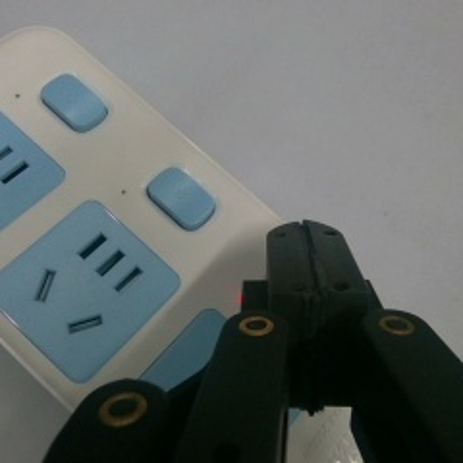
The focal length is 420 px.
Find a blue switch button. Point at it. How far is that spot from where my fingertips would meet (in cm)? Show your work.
Where the fingertips would meet: pixel (298, 259), depth ~ 11.4 cm
Blue switch button: pixel (74, 101), depth ~ 11.8 cm
Ahead = object depth - fingertip depth = 11.8 - 11.4 = 0.4 cm
Right of the fingertips ~ -6.3 cm
Down from the fingertips ~ -4.4 cm
Straight-line distance = sqrt(ahead**2 + right**2 + down**2) = sqrt(0.4**2 + (-6.3)**2 + (-4.4)**2) = 7.7 cm
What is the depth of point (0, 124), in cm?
11.3
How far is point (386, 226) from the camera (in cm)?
15.6
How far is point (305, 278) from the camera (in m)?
0.085
